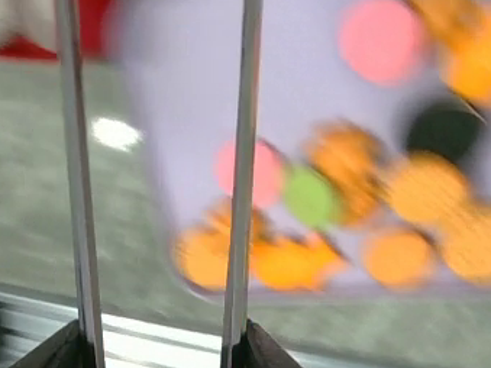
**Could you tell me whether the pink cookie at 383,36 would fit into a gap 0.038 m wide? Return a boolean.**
false

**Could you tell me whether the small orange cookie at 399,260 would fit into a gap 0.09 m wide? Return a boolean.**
true

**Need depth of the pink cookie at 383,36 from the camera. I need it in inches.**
12.3

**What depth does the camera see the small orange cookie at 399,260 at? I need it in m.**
0.366

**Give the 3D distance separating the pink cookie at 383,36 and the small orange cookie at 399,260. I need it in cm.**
13.7

